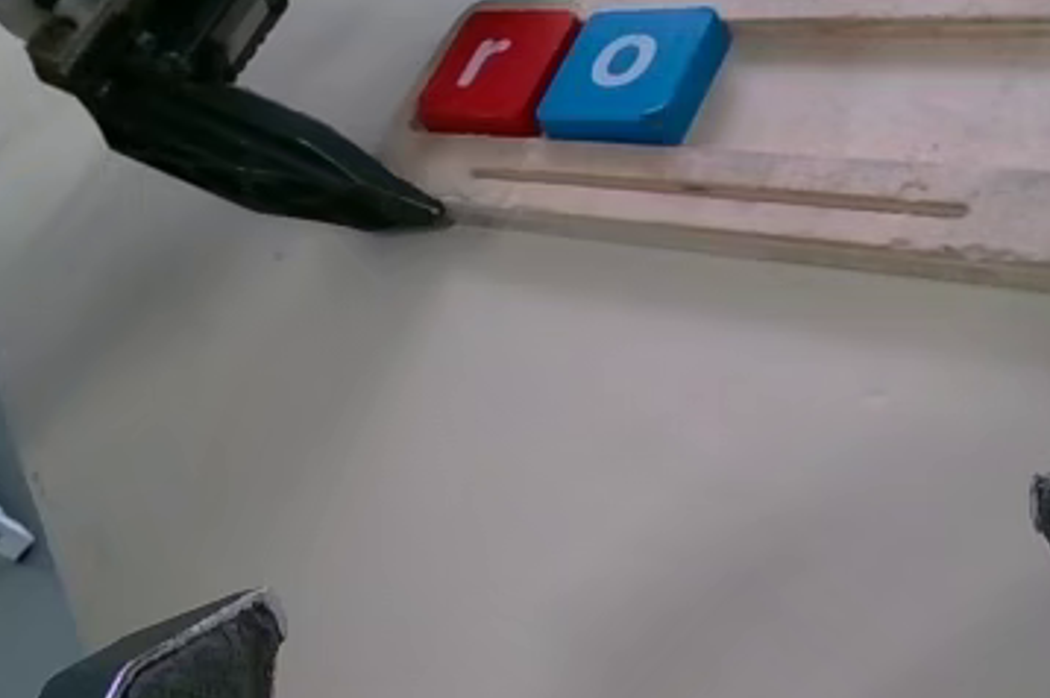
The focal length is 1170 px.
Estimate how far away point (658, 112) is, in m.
0.22
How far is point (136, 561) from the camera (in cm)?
24.4
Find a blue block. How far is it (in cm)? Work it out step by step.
Pixel: (637, 71)
Opposite edges: (557, 70), (713, 78)
Apparent size = sqrt((713 - 557)^2 + (78 - 70)^2) = 156 px
True size ≈ 3.2 cm
Distance = focal length * true size / apparent size = 1170 * 3.2 / 156 = 24.0 cm
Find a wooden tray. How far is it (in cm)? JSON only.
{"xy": [1010, 136], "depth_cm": 19.3}
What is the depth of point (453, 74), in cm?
25.0
